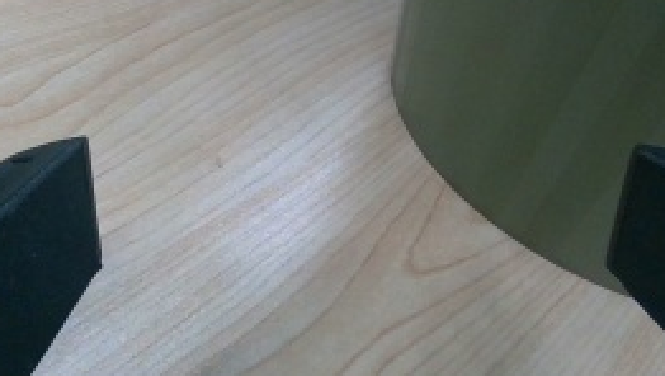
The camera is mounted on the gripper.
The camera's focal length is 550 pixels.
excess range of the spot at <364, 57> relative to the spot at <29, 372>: 5.1 inches
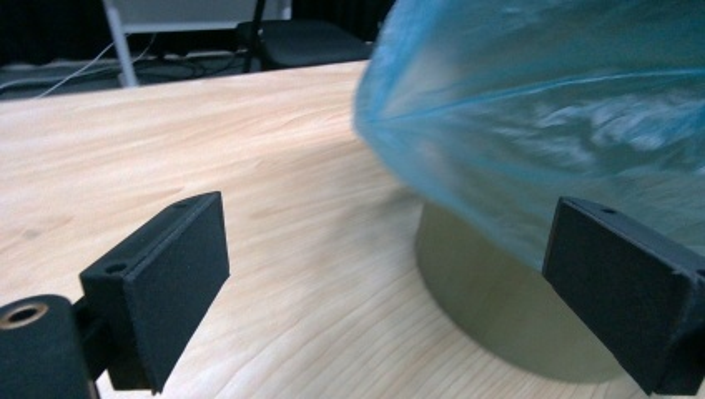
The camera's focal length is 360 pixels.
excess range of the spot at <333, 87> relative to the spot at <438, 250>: 9.8 inches
